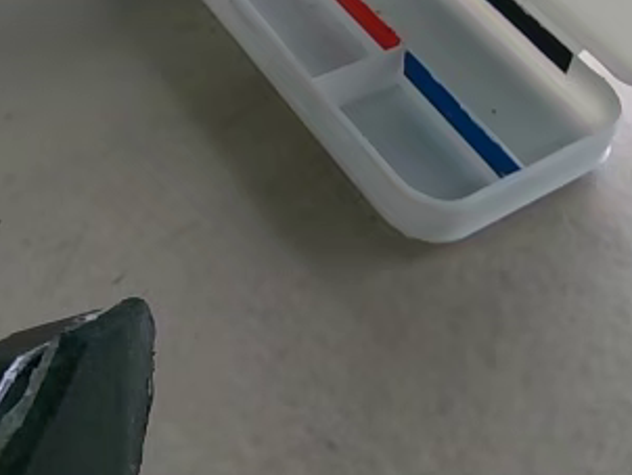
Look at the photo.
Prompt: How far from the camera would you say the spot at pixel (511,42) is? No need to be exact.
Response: 0.29 meters.

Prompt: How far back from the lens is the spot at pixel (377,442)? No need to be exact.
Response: 0.20 meters.

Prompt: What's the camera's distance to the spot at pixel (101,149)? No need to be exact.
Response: 0.25 meters.

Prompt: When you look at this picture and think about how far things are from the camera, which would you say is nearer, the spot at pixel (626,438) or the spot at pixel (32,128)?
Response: The spot at pixel (626,438).

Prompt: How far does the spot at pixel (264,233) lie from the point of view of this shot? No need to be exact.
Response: 0.23 meters.

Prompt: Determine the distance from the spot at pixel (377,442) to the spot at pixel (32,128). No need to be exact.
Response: 0.14 meters.

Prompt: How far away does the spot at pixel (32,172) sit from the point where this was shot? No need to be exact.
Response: 0.24 meters.

